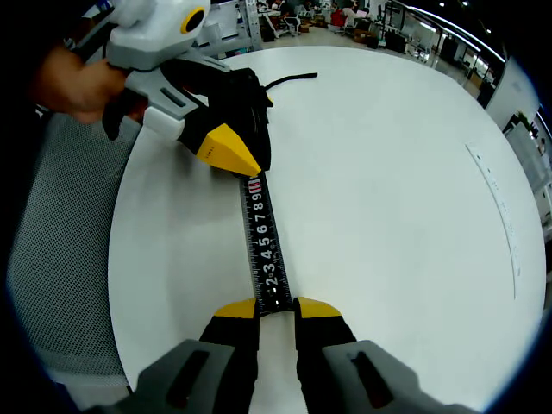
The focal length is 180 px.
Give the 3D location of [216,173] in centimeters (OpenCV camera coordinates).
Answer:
(-6.3, -4.0, 17.4)

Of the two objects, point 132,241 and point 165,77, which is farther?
point 132,241

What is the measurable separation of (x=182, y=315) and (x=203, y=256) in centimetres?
5.7

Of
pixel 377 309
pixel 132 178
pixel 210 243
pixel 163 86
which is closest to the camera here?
pixel 163 86

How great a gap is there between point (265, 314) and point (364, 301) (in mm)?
74

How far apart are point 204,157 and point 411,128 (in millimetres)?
261

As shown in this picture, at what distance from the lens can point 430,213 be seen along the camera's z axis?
0.450 feet

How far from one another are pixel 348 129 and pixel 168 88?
187 millimetres

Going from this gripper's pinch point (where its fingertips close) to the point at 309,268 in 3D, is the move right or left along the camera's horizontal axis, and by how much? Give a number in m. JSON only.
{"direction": "right", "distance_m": 0.019}

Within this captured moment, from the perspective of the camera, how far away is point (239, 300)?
125mm

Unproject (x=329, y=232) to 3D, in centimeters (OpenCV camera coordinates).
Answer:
(4.1, 1.5, 14.1)

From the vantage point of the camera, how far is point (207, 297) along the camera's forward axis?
12.7cm

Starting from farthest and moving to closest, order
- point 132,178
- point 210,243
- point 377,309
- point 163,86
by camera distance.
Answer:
point 132,178
point 210,243
point 377,309
point 163,86

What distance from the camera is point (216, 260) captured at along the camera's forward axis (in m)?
0.139

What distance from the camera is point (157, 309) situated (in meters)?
0.123

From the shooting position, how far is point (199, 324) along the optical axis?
11.8cm

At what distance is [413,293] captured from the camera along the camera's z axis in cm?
11.2

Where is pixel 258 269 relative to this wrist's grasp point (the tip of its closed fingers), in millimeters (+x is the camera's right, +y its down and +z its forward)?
(-18, -24, -7)

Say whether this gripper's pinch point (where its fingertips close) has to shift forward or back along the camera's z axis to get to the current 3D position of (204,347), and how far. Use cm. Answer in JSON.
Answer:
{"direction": "back", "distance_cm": 7.1}

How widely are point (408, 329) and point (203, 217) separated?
0.678 feet

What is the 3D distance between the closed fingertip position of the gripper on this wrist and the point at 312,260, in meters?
0.035

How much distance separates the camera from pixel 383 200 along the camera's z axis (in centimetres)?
14.7

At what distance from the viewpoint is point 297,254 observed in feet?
0.447

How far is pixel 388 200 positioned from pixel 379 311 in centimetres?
9.8

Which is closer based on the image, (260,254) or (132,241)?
(260,254)

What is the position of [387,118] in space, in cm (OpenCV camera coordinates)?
(15.0, -13.0, 19.4)
